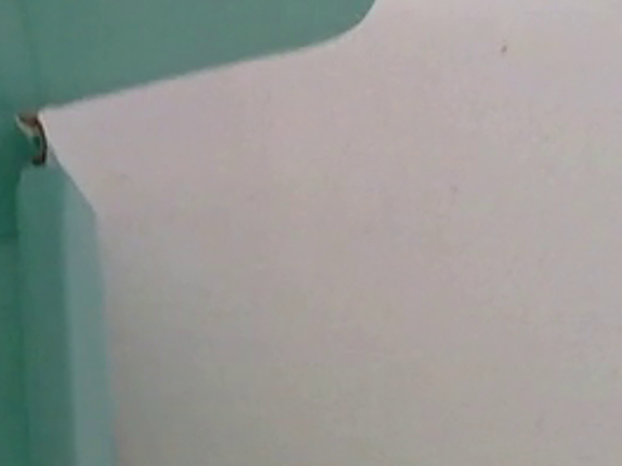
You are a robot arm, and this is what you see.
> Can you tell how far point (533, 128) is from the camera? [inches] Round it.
approx. 7 in
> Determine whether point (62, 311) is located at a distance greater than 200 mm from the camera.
no
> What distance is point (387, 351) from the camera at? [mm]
approx. 162 mm
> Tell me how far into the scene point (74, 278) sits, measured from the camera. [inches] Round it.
approx. 6 in
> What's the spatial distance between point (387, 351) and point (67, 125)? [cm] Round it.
approx. 7 cm
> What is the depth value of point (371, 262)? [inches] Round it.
approx. 6 in
